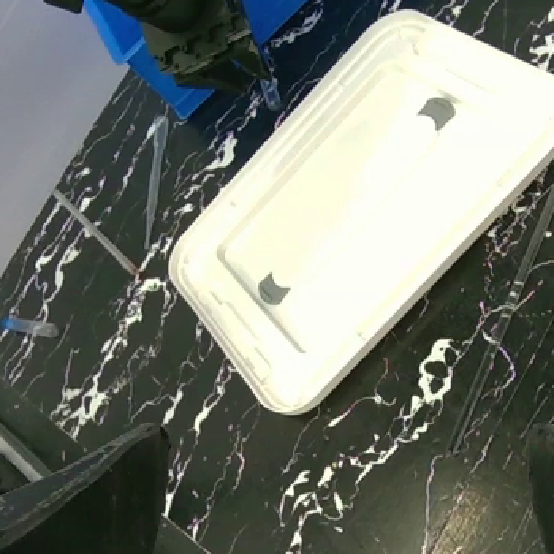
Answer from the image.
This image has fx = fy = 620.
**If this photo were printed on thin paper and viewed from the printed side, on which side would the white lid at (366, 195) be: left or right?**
right

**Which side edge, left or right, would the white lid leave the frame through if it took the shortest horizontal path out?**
right

